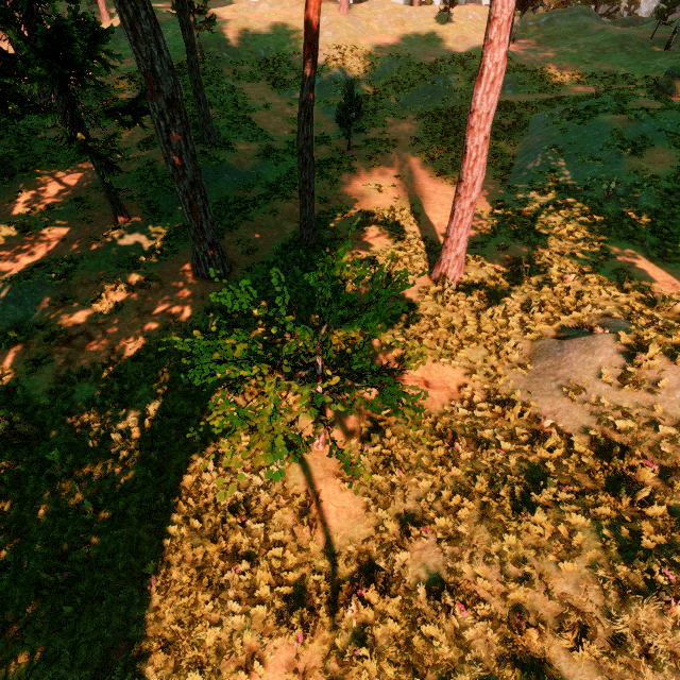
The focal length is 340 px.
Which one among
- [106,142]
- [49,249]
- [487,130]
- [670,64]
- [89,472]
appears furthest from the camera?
[670,64]

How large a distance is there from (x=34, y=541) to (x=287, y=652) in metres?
5.66

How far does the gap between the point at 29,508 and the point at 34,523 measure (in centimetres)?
40

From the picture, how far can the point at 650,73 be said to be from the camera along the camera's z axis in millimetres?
25844

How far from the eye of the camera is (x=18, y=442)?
26.8 ft

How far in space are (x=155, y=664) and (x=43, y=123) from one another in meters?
26.1

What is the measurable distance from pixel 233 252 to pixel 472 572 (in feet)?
42.5

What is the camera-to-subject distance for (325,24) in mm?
32719

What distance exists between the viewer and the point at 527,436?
7.86 meters

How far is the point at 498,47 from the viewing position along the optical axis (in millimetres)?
8211

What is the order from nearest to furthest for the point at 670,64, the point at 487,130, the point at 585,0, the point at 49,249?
1. the point at 487,130
2. the point at 49,249
3. the point at 670,64
4. the point at 585,0

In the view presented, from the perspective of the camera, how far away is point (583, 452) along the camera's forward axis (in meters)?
7.25

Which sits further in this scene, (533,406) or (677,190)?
(677,190)

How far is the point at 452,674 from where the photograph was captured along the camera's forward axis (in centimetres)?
522

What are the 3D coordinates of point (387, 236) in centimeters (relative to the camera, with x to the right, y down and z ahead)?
(209, -459, 1506)

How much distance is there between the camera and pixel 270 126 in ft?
73.5

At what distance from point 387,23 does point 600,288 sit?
4042cm

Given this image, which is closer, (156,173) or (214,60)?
(156,173)

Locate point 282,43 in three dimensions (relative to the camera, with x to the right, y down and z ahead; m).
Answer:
(-5.32, -27.31, 31.27)

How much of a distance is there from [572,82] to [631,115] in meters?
14.1

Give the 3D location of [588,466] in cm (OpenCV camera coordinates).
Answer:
(505, 259, 693)

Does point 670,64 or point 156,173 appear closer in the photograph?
point 156,173

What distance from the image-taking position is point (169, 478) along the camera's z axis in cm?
788
